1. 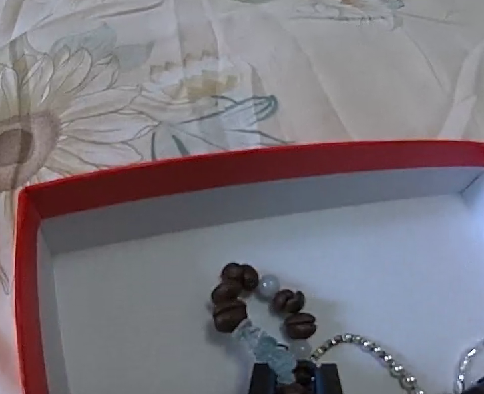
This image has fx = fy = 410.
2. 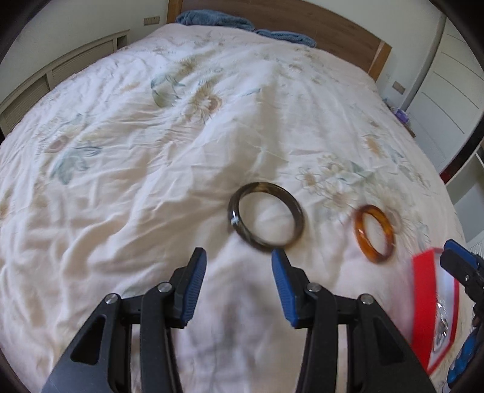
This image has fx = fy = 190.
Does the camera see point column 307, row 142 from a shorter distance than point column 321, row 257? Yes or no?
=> no
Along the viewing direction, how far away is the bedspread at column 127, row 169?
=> 16.9 cm
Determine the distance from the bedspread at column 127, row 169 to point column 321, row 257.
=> 22.0 cm
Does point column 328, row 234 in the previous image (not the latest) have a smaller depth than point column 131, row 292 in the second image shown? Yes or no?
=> no
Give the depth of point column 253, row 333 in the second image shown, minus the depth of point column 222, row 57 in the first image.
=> -10.0 cm
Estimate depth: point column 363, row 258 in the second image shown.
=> 16.9 cm
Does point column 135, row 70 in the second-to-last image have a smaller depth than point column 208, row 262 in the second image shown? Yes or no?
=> no
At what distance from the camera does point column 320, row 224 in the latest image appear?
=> 18.8 cm
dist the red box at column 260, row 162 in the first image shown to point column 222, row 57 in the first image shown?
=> 11.3 cm
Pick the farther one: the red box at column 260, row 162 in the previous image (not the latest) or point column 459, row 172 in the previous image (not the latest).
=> point column 459, row 172 in the previous image (not the latest)
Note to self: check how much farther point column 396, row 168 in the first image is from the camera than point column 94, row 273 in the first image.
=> 2.7 cm
